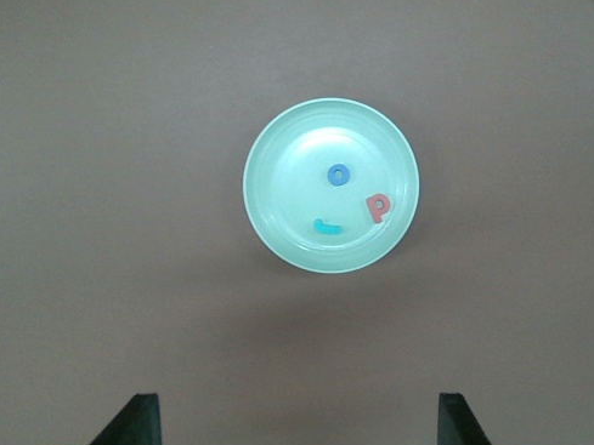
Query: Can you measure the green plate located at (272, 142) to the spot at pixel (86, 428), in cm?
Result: Roughly 43.5 cm in a straight line.
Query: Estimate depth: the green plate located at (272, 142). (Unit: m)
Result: The camera is 0.540 m from the green plate located at (272, 142).
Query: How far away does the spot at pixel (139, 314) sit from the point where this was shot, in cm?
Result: Depth: 58.8 cm.
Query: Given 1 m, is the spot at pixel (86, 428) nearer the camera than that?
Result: Yes
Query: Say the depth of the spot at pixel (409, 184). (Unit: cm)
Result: Around 53.3 cm.
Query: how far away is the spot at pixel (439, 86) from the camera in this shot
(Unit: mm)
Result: Estimated at 533 mm.
